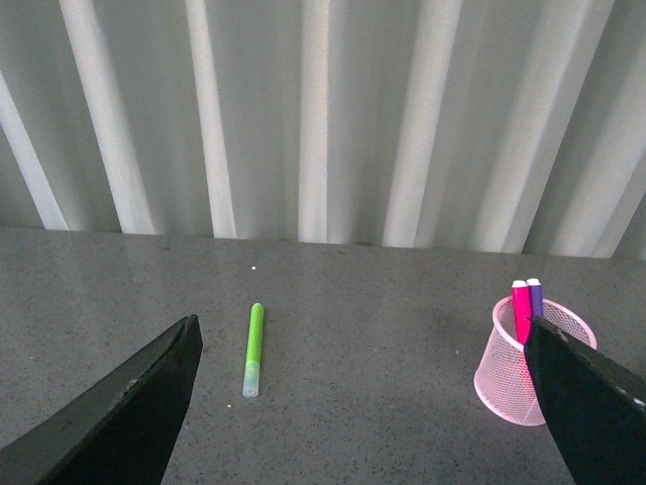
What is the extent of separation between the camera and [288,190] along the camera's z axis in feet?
2.17

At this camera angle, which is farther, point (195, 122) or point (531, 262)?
point (531, 262)

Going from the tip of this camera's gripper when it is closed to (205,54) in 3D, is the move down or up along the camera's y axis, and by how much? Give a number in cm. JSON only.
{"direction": "up", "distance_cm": 26.8}

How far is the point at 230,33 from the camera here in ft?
1.68

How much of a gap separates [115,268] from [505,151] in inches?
24.14

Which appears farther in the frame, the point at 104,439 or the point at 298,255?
the point at 298,255

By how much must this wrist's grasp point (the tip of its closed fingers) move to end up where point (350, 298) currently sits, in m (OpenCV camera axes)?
(0.030, 0.048, 0.456)

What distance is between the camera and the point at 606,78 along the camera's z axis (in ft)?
1.83

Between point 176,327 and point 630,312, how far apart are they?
66.5 cm

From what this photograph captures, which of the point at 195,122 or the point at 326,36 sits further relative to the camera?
the point at 195,122

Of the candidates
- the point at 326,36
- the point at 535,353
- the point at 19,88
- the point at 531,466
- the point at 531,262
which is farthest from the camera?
the point at 531,262

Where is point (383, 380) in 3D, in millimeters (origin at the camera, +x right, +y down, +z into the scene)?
(65, 143, 437)

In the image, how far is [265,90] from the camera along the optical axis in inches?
22.63

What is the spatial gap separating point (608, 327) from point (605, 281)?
0.13 m

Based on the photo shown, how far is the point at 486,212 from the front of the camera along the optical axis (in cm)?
67.3

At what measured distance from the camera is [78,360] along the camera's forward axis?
443 mm

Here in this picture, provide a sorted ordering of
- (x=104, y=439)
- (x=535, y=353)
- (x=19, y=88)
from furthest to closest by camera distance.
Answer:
1. (x=19, y=88)
2. (x=535, y=353)
3. (x=104, y=439)

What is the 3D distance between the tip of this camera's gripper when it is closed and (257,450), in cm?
31.4

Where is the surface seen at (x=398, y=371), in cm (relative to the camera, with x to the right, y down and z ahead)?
(8.4, 13.7, 45.0)

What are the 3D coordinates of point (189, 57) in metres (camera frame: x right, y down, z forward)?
(-0.184, -0.263, 0.551)

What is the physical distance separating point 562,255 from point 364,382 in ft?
1.55

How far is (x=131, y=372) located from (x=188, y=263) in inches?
22.30

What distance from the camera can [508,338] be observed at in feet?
1.20

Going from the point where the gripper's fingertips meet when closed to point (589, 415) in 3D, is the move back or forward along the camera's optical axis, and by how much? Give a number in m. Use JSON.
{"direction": "back", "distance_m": 0.023}

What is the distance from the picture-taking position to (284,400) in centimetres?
41.0

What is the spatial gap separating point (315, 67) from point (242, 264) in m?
0.30

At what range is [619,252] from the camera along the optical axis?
2.320 feet
